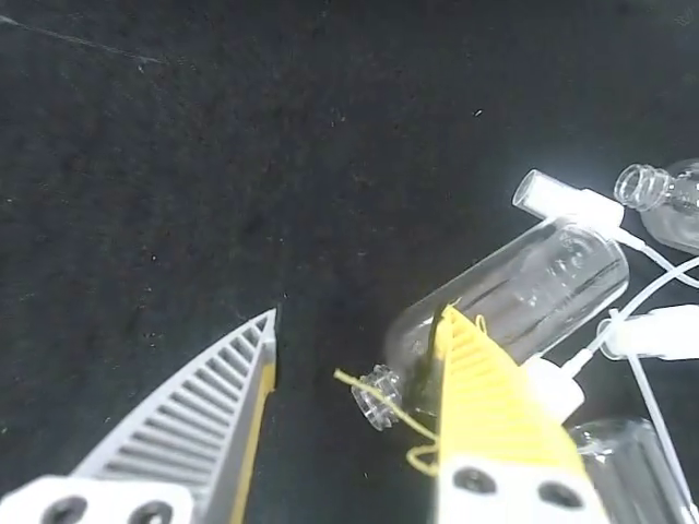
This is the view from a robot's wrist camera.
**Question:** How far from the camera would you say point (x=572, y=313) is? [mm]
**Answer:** 185 mm.

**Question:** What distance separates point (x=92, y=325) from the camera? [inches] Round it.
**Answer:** 7 in.

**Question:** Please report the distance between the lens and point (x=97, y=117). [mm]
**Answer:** 214 mm.

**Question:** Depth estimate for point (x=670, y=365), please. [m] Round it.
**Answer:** 0.22 m.

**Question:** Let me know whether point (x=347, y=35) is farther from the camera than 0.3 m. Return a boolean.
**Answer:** False

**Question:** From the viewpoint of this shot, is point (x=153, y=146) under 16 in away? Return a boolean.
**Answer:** True

